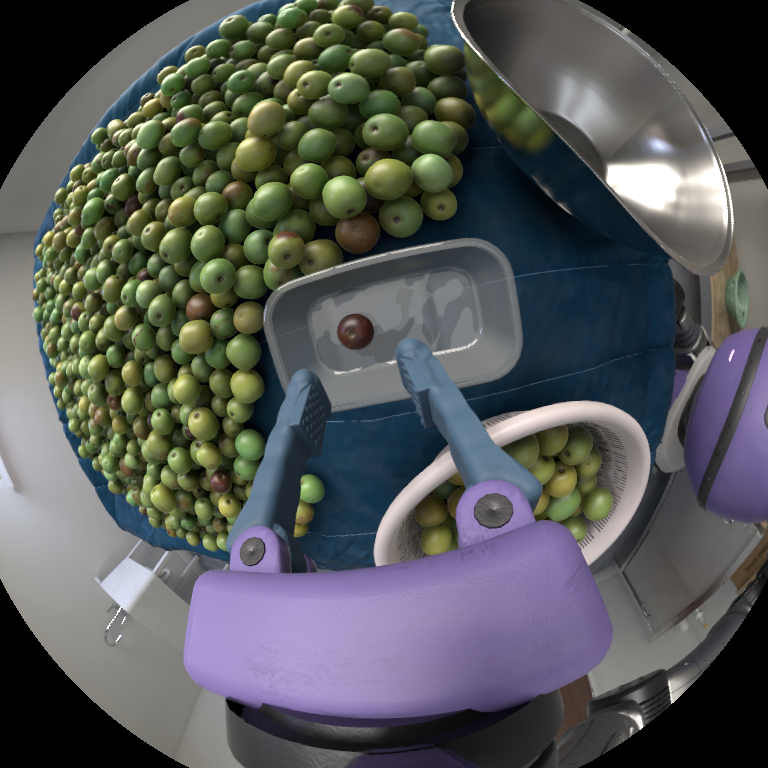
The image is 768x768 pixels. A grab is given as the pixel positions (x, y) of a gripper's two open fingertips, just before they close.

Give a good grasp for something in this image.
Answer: [[341, 303], [376, 353]]

